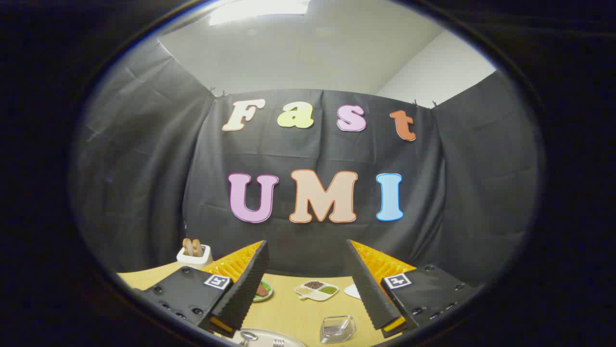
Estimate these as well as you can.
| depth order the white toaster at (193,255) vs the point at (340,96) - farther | The point at (340,96). |
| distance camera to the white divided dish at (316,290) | 0.50 m. |
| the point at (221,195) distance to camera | 0.78 m. |
